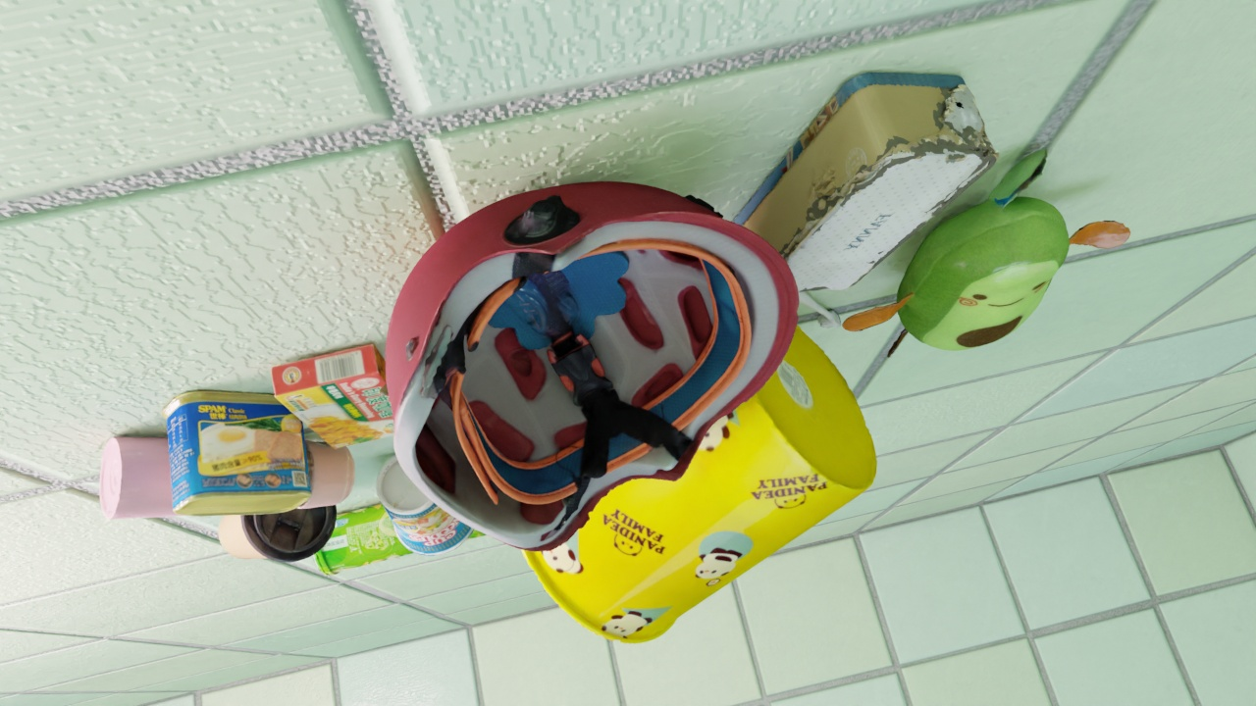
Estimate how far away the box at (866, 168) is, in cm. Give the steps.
Edge pixels: (769, 243), (961, 78)
True size across the line of sight ~ 16.0 cm
Apparent size = sqrt((961 - 769)**2 + (243 - 78)**2) = 253 px
Focal length ~ 900 px
Distance = focal length * true size / apparent size = 900 * 16.0 / 253 = 56.9 cm
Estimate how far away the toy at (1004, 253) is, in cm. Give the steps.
Edge pixels: (843, 322), (1046, 160)
True size across the line of sight ~ 20.7 cm
Apparent size = sqrt((1046 - 843)**2 + (322 - 160)**2) = 260 px
Distance = focal length * true size / apparent size = 900 * 20.7 / 260 = 71.7 cm
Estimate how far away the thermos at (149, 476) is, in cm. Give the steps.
Edge pixels: (100, 476), (353, 476)
True size across the line of sight ~ 22.1 cm
Apparent size = 353 - 100 = 253 px
Distance = focal length * true size / apparent size = 900 * 22.1 / 253 = 78.6 cm
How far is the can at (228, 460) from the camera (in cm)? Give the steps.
Edge pixels: (168, 452), (307, 452)
True size across the line of sight ~ 10.8 cm
Apparent size = 307 - 168 = 139 px
Distance = focal length * true size / apparent size = 900 * 10.8 / 139 = 69.9 cm
